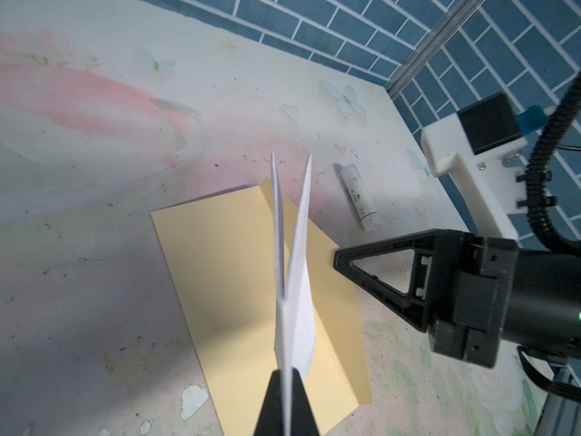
1. Depth estimate for the white glue stick at (x=359, y=197), please. [centimetres]
36.7
2. Depth estimate for the counter at (x=57, y=302), please. [centimetres]
15.9
3. Depth estimate for the spot at (x=564, y=283), please. [centimetres]
13.6
4. Depth estimate for the spot at (x=542, y=100), please. [centimetres]
51.3
5. Depth estimate for the spot at (x=401, y=347), please. [centimetres]
30.0
6. Depth estimate for the spot at (x=485, y=139), please. [centimetres]
16.1
7. what is distance of the spot at (x=146, y=213) to the camera
[centimetres]
21.8
8. Tell me the distance from the viewpoint to the spot at (x=357, y=405). [centimetres]
22.7
